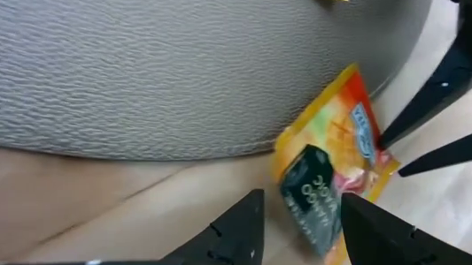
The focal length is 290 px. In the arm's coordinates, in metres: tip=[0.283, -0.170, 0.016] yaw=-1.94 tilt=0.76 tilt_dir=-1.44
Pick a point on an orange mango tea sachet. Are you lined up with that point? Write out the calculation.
Orange mango tea sachet: at (335, 160)
Spot straight below the gripper: (298, 202)
Offset right in the picture ≈ 0.022 m
Offset up in the picture ≈ 0.016 m
Picture right, in the arm's axes = (cos(yaw), sin(yaw)) = (cos(-1.94), sin(-1.94)) = (-0.361, -0.933)
Picture up, in the arm's axes = (-sin(yaw), cos(yaw)) = (0.933, -0.361)
Move = offset right × picture right + offset up × picture up = 0.022 × (-0.361, -0.933) + 0.016 × (0.933, -0.361) = (0.007, -0.026) m
New position = tip + move = (0.283, -0.170) + (0.007, -0.026) = (0.290, -0.196) m
Distance to move = √(0.007² + (-0.026)²) = 0.027 m
Lined up (within 0.02 m)? 0.027 ≥ 0.02, so no
